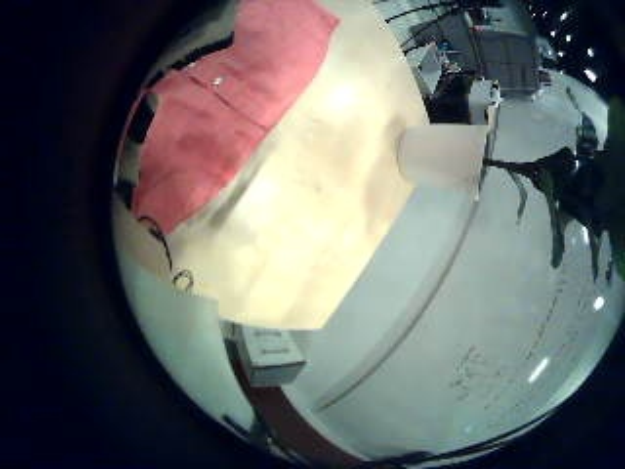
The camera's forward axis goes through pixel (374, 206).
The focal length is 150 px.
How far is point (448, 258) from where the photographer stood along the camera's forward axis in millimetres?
714

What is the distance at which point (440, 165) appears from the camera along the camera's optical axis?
0.299 metres

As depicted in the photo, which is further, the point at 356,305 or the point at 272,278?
the point at 356,305

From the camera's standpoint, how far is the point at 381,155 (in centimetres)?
34.1

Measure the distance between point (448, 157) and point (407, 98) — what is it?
0.213 m

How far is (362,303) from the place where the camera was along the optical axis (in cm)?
79.3

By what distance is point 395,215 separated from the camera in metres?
0.458

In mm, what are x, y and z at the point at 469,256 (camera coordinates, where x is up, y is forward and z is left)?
(-261, 654, -491)

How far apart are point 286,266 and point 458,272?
29.58 inches

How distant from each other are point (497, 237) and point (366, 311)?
0.850 metres

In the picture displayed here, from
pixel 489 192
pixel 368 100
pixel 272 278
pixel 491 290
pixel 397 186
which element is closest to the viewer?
pixel 272 278

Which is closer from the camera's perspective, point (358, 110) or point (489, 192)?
point (358, 110)

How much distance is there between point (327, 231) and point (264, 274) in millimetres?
152

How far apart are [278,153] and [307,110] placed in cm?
8.4

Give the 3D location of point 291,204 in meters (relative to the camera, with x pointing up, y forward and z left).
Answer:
(0.004, 0.228, 0.141)

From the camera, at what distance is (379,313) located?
2.359ft

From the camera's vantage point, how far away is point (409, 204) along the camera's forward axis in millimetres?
977

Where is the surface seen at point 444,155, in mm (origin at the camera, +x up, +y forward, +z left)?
(110, 287, -149)

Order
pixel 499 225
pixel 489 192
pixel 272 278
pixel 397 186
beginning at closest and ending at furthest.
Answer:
pixel 272 278
pixel 397 186
pixel 499 225
pixel 489 192

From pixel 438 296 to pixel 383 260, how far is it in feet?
1.237

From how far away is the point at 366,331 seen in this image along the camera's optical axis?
0.693 meters

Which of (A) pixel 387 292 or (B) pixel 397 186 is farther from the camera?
(A) pixel 387 292

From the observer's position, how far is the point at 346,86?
225 mm
